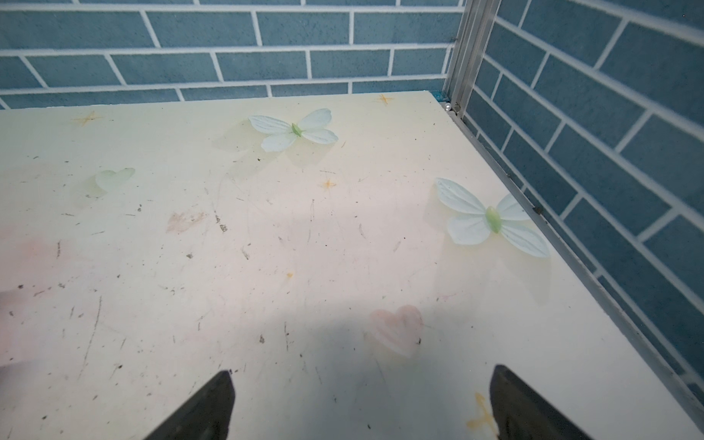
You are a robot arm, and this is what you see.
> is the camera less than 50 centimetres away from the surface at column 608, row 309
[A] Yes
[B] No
[A] Yes
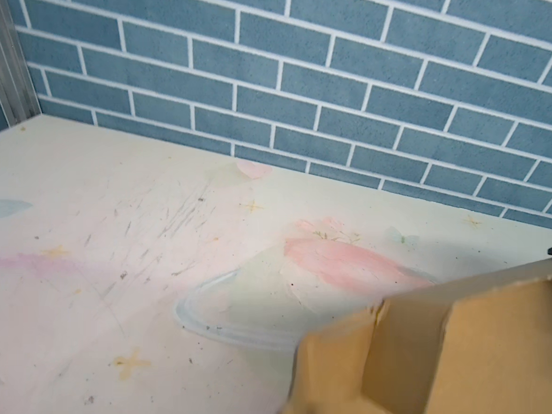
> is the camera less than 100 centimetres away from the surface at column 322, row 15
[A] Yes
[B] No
[A] Yes
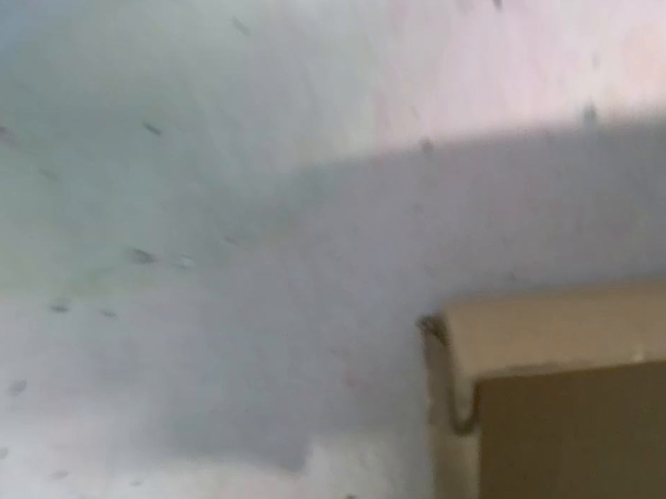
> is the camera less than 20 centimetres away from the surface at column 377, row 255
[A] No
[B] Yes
[B] Yes
